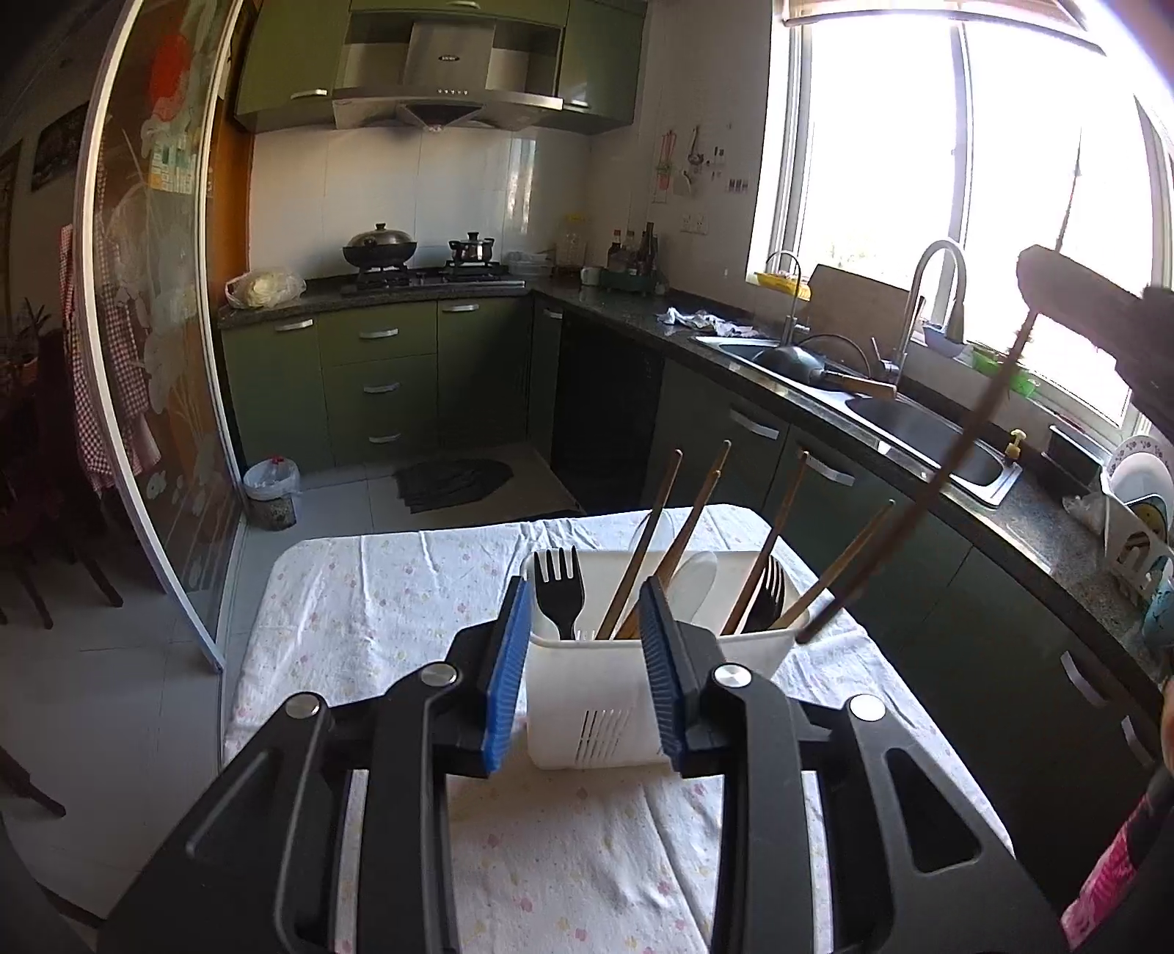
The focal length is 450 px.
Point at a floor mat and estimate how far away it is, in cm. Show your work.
Pixel: (452, 481)
Edge pixels: (398, 491), (512, 472)
Size in pixels = sqrt((512 - 398)**2 + (491 - 472)**2) = 116 px
Real size ~ 49.6 cm
Distance = focal length * real size / size in pixels = 450 * 49.6 / 116 = 192.4 cm
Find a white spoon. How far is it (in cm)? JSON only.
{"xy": [694, 580], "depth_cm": 23.9}
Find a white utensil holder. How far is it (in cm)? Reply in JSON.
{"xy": [610, 698], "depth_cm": 20.7}
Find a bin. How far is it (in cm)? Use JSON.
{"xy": [272, 492], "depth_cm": 137.7}
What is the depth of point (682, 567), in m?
0.23
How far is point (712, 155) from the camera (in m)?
1.38
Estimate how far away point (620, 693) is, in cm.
20.6
